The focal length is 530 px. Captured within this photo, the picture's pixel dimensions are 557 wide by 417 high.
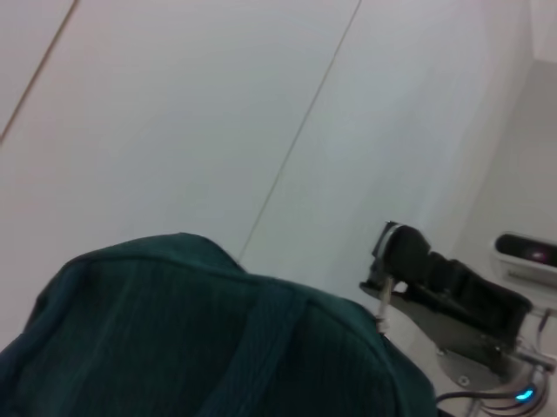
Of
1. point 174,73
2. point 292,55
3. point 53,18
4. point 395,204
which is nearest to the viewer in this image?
point 53,18

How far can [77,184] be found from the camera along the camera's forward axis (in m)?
0.47

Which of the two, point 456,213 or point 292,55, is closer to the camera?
point 292,55

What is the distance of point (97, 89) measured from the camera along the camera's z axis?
0.46 m

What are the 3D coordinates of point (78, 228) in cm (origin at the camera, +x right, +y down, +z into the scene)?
(-17.9, 1.7, 49.1)

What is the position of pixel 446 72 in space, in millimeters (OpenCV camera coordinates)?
(338, -271, 1041)

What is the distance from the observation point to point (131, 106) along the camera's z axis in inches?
19.32

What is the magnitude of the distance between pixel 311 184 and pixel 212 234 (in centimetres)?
20.0

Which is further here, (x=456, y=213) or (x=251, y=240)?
(x=456, y=213)

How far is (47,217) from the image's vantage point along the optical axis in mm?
462

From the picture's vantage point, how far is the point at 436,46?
0.97m

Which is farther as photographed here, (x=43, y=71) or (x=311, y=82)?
(x=311, y=82)

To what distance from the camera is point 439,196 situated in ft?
4.12

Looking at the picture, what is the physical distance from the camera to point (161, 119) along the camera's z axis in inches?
20.59

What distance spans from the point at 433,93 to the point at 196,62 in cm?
63.4

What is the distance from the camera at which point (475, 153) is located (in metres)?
1.35

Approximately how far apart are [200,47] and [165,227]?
0.19 m

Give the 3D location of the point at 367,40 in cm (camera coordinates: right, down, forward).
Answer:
(13.7, -24.8, 77.3)

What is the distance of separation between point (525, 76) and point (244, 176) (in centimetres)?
114.1

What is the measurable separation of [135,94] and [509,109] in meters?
1.25

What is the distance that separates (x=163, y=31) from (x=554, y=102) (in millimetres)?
1352

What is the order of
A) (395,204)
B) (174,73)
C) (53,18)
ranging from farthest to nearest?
(395,204) → (174,73) → (53,18)

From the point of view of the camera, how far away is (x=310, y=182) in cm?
78.0
